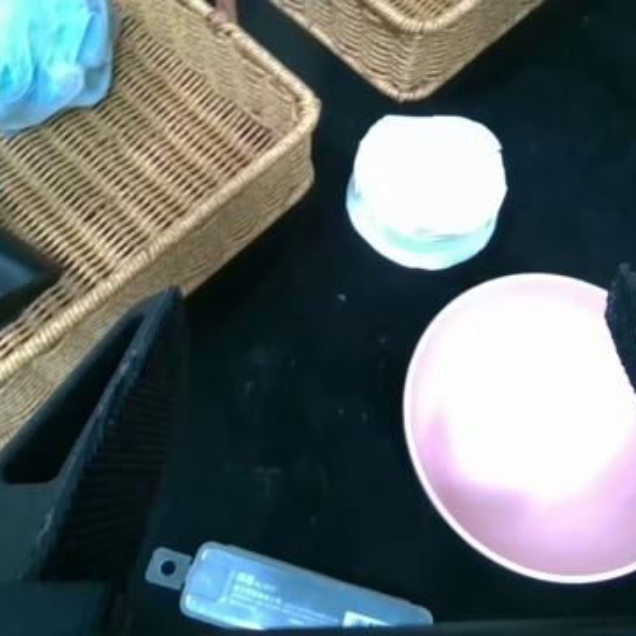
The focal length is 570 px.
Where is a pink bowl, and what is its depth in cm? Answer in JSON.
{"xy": [545, 477], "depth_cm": 32.0}
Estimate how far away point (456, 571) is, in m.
0.301
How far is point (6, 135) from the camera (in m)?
0.355
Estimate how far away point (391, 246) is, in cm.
36.2
